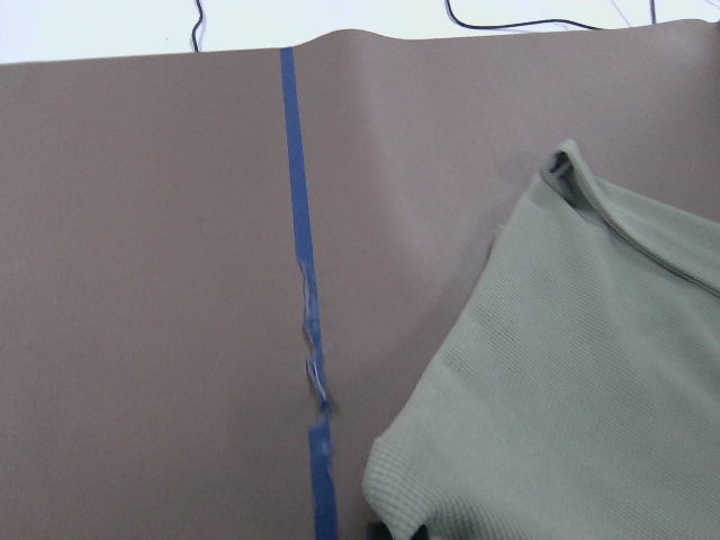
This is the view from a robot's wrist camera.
Prompt: Compute the depth of pixel x=362, y=497 in camera coordinates. Tell me briefly.
Response: The range from the camera to pixel x=362, y=497 is 23.2cm.

Prompt: how far pixel x=233, y=322 from pixel x=501, y=78
Tell me briefly.
Response: The direct distance between pixel x=233, y=322 and pixel x=501, y=78 works out to 27.2cm.

Prompt: Tell me if pixel x=501, y=78 is beyond 80cm from the camera. Yes or no?
Response: No

Prompt: What's the depth to pixel x=702, y=245? Tell me briefly.
Response: In camera coordinates, pixel x=702, y=245 has a depth of 29.9cm.

